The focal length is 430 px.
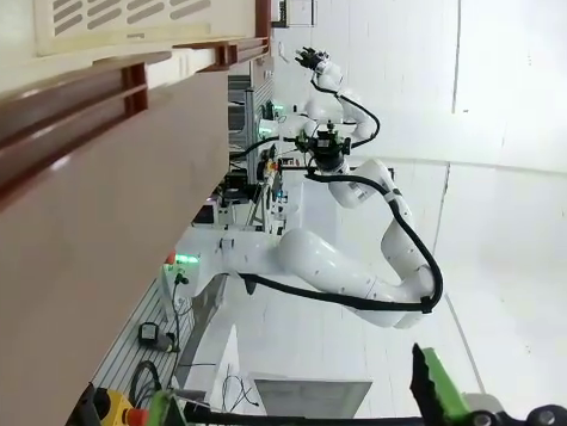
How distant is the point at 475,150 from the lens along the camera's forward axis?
3.46 metres

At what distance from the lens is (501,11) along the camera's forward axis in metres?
2.94

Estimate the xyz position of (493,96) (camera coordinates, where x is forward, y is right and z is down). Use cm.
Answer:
(324.6, 174.6, -99.8)

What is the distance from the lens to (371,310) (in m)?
0.98

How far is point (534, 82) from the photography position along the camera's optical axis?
10.274 ft

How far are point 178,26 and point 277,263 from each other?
71.5 cm

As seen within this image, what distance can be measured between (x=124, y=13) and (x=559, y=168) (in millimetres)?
4029

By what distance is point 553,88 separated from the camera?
10.205ft

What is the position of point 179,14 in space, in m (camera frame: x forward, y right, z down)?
(0.328, -0.084, -0.166)

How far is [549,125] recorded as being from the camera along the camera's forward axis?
3.24m

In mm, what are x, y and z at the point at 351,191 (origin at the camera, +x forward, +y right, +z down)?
(1231, 195, -63)

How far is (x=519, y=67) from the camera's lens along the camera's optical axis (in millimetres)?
3104

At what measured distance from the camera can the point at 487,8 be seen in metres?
2.96

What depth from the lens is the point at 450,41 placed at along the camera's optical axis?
10.271 ft
